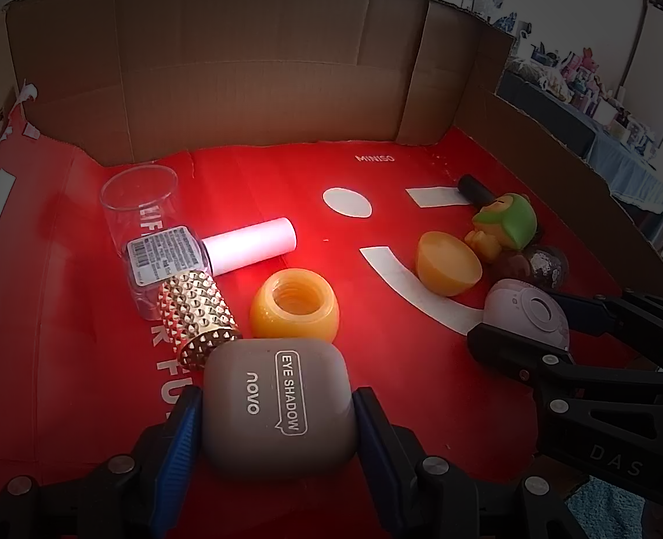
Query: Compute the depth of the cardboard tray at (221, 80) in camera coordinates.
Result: 0.205 meters.
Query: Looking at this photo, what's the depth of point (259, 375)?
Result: 0.107 meters.
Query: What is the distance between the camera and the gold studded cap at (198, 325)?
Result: 0.116 meters.
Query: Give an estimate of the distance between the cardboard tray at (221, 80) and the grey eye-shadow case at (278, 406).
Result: 0.204 meters.
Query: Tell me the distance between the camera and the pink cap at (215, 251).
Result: 0.146 meters.
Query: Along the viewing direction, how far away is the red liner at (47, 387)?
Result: 0.091 meters.
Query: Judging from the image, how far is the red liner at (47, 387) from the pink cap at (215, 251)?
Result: 0.088 meters.
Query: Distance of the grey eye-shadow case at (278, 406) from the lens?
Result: 0.100 meters.
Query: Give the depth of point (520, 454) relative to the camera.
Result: 0.124 meters.
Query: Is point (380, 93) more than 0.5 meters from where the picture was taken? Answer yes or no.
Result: No.
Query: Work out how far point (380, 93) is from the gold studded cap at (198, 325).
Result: 0.233 meters.
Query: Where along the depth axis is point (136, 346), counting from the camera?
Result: 0.125 meters.
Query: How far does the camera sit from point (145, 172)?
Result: 0.154 meters.
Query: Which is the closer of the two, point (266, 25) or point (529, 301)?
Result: Point (529, 301).
